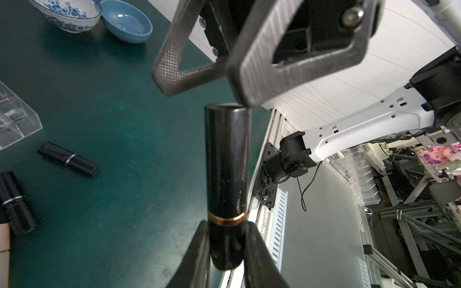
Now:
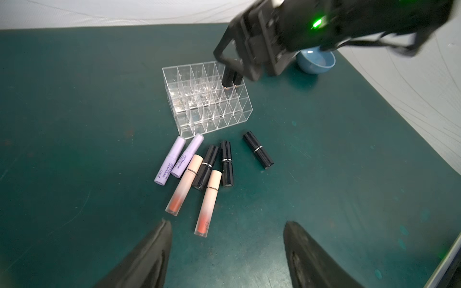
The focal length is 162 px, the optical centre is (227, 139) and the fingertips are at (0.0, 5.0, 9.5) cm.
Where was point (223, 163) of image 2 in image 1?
[5, 207]
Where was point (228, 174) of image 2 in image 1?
[21, 219]
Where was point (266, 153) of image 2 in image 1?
[84, 160]
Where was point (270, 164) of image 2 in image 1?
[94, 170]
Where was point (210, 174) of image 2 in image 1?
out of view
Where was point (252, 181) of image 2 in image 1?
[75, 201]
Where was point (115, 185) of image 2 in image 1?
out of view
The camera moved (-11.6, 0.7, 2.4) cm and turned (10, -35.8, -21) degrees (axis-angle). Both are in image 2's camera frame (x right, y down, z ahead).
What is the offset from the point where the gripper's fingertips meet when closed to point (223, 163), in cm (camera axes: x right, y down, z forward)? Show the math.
Match in image 1: (5, 207)
Lens distortion: small
Corrected for the turn = (5, 207) rotated by (-10, 35.8, 21) degrees = (161, 166)
Shift in x = 161 - 223 = -62 px
Pixels from centre = 161 - 227 = -66 px
Depth = (focal length · move right - pixels from centre · move ahead) / shift = (162 · (-11.6) - (-66) · 2.4) / (-62) = (-1879.2 - (-158.4)) / (-62) = -1720.8 / (-62) = 27.8 cm
Right of the camera ≈ -0.8 cm
Down from the camera ≈ 3.8 cm
Offset = (right, down, depth) - fingertips = (-0.8, 3.8, 27.8) - (0.0, 5.0, 9.5) = (-0.8, -1.2, 18.3) cm
Between the fingers? no
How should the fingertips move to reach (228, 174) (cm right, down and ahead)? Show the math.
Match in image 1: (21, 219)
Lens distortion: small
Corrected for the turn = (21, 219) rotated by (-10, 35.8, 21) degrees = (163, 178)
Shift in x = 163 - 228 = -65 px
Pixels from centre = 163 - 227 = -64 px
Depth = (focal length · move right - pixels from centre · move ahead) / shift = (162 · (-11.6) - (-64) · 2.4) / (-65) = (-1879.2 - (-153.6)) / (-65) = -1725.6 / (-65) = 26.5 cm
Right of the camera ≈ 0.1 cm
Down from the camera ≈ 5.5 cm
Offset = (right, down, depth) - fingertips = (0.1, 5.5, 26.5) - (0.0, 5.0, 9.5) = (0.1, 0.5, 17.0) cm
Between the fingers? no
